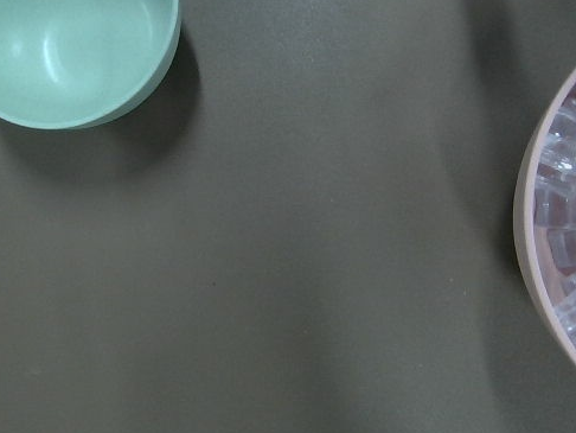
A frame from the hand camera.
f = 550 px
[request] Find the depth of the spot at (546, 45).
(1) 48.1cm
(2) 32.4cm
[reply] (2)
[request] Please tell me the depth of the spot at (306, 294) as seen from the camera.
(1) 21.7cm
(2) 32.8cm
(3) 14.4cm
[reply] (2)
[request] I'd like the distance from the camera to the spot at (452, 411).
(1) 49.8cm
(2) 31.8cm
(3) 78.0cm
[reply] (2)
